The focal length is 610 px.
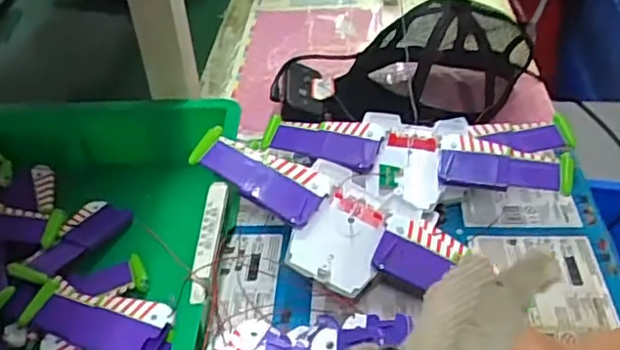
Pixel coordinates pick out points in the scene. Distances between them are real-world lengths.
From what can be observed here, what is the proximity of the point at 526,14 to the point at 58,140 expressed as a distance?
1293 mm

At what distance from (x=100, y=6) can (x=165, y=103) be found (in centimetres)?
51.5

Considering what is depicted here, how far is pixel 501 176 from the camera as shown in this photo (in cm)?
56.6

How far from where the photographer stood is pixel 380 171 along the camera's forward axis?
0.577 meters

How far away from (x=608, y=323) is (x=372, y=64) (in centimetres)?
41.3

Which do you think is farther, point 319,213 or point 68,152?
point 68,152

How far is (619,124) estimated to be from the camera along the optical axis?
1207 mm

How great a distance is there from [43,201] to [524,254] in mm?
461

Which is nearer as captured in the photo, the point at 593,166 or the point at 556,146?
the point at 556,146

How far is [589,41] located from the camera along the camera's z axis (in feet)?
5.371

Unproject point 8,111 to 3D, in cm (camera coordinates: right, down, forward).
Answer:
(-30.4, -6.4, 61.8)

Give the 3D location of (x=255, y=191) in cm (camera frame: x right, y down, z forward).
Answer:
(-4.6, 1.4, 52.1)

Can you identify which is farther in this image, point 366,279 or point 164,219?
point 164,219

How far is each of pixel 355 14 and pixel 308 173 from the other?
1.526ft

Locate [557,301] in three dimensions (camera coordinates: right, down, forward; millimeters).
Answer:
(207, 106, 513)

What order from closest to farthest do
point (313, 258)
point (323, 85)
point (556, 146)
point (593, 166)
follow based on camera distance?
point (313, 258)
point (556, 146)
point (323, 85)
point (593, 166)

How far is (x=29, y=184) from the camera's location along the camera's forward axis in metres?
0.615

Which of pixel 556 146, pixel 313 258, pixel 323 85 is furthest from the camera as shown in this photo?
pixel 323 85

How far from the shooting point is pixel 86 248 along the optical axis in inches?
21.71

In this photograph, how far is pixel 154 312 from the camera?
47.8cm

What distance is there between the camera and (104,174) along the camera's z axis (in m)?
0.654

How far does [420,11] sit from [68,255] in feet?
1.474

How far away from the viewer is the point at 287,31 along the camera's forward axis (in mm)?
887
